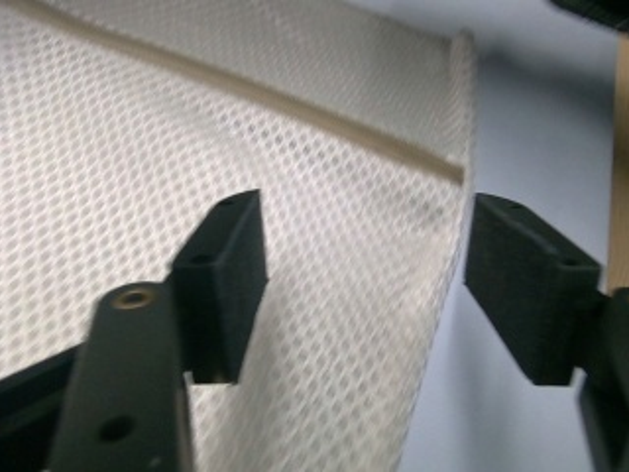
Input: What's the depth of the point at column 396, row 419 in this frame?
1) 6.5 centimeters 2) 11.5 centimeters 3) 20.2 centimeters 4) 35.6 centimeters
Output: 2)
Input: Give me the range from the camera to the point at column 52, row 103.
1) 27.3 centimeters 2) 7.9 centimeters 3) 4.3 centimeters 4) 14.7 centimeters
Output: 4)
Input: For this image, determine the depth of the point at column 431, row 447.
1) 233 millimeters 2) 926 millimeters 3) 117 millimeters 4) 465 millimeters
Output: 3)
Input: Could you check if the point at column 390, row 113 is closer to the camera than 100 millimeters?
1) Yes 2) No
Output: 2)
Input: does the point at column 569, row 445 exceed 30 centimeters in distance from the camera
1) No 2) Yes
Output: 1)
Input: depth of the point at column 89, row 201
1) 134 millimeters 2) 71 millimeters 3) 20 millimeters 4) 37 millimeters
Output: 1)
